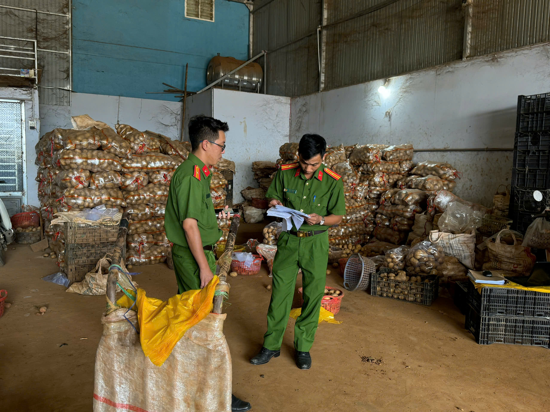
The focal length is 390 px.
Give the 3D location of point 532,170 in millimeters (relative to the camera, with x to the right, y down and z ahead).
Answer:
(3214, -450, 4855)

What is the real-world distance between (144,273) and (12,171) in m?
5.12

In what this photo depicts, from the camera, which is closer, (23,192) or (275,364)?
(275,364)

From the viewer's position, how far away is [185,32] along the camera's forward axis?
11727mm

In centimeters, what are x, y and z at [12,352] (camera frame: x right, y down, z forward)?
(-213, 120, 316)

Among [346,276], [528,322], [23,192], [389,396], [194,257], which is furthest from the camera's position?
[23,192]

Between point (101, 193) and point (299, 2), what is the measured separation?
814 centimetres

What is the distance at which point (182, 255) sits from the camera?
7.71 feet

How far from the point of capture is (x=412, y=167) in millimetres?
7211

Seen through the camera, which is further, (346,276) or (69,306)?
(346,276)

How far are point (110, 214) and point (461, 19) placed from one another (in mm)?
6557

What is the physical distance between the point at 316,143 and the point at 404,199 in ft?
12.7

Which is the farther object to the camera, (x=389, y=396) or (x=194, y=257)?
(x=389, y=396)

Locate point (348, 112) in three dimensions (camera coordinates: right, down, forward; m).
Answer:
(1.69, -2.16, 8.96)

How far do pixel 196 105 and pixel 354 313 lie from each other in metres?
8.38

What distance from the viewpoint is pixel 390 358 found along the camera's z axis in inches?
127

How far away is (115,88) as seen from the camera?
433 inches

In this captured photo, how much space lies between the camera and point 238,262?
549 centimetres

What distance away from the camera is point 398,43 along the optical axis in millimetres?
7906

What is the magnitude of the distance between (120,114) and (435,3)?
26.8 feet

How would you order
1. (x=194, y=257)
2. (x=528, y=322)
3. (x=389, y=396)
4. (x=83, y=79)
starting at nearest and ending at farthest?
(x=194, y=257) < (x=389, y=396) < (x=528, y=322) < (x=83, y=79)

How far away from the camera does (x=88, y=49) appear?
1060 centimetres

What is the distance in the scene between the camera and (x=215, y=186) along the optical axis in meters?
6.12
